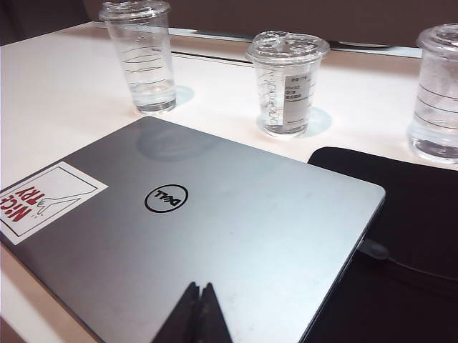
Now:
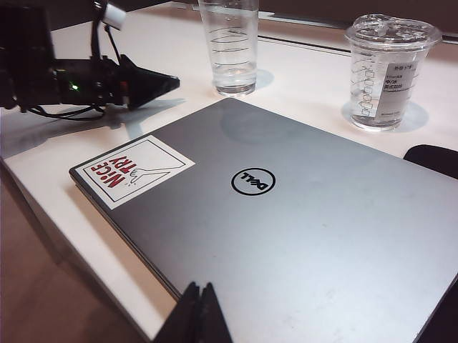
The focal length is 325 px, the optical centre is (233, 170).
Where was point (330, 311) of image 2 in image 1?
[233, 315]
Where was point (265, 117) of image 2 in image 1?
[181, 133]
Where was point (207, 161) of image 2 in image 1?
[120, 182]
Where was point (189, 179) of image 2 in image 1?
[101, 203]
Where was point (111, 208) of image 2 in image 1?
[15, 243]
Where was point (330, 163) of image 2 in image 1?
[240, 173]
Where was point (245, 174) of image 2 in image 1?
[159, 192]
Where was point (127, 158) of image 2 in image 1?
[34, 189]
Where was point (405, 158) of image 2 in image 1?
[309, 161]
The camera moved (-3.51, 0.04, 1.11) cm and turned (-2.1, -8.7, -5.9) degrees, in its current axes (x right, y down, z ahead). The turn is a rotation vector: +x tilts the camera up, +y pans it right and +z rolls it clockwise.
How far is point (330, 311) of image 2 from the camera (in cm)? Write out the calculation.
Same point in image 1: (233, 315)
Lens distortion: small
With the camera's turn undone = (233, 315) rotated by (2.1, 8.7, 5.9) degrees = (268, 304)
Shift in x = 268 - 330 = -62 px
Pixels from centre = 268 - 233 = 35 px
Depth = (focal length × move right - pixels from centre × move ahead) / shift = (325 × (-3.51) - 35 × 1.11) / (-62) = (-1140.75 - 38.85) / (-62) = -1179.6 / (-62) = 19.0 cm
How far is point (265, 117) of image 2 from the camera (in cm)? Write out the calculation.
Same point in image 1: (181, 133)
Lens distortion: small
With the camera's turn undone = (181, 133) rotated by (2.1, 8.7, 5.9) degrees = (235, 119)
Shift in x = 235 - 265 = -30 px
Pixels from centre = 235 - 233 = 2 px
Depth = (focal length × move right - pixels from centre × move ahead) / shift = (325 × (-3.51) - 2 × 1.11) / (-30) = (-1140.75 - 2.22) / (-30) = -1142.97 / (-30) = 38.1 cm
